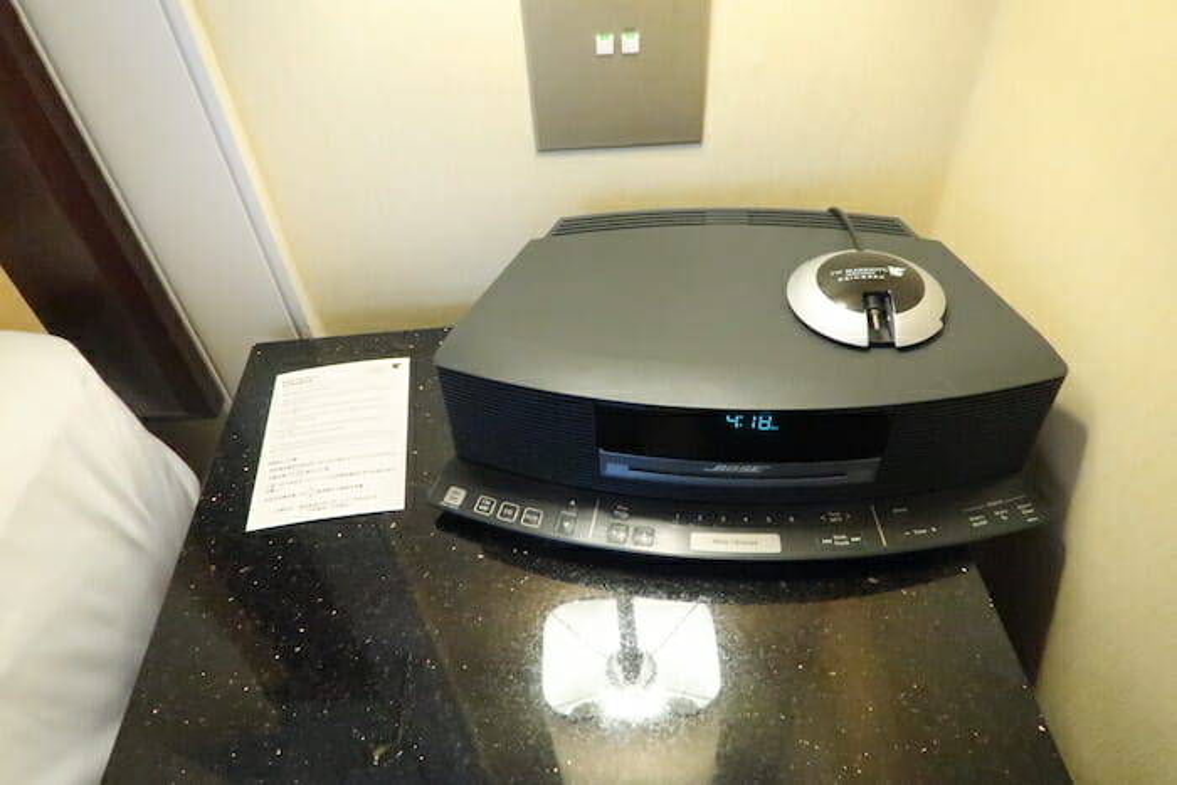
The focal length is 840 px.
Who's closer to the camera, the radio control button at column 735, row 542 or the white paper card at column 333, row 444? The radio control button, I think.
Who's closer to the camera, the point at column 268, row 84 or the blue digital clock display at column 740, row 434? The blue digital clock display at column 740, row 434, I think.
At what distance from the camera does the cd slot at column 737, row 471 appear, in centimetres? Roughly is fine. Maybe 47 centimetres.
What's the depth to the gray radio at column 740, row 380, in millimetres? 448 millimetres or so.
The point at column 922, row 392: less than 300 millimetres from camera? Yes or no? No
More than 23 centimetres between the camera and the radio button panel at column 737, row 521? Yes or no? Yes
